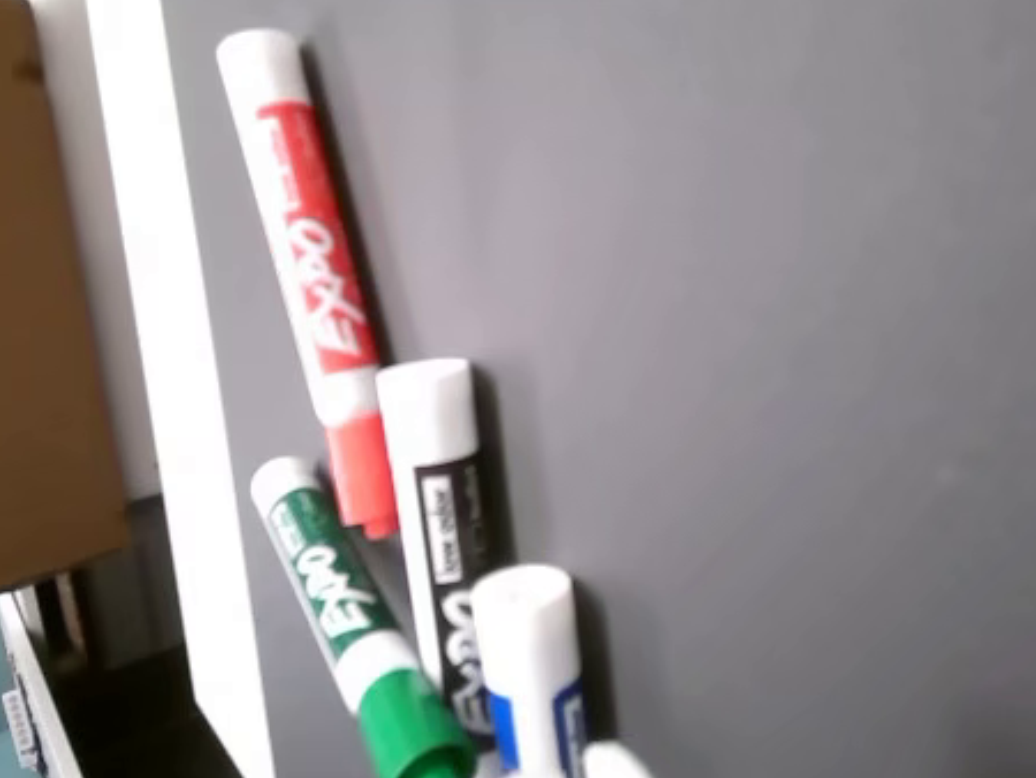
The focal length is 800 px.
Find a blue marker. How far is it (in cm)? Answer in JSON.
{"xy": [523, 604], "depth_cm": 14.6}
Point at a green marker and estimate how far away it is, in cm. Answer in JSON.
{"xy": [422, 756], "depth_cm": 14.6}
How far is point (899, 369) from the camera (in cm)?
9.5
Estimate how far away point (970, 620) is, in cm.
9.4
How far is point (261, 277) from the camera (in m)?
0.256
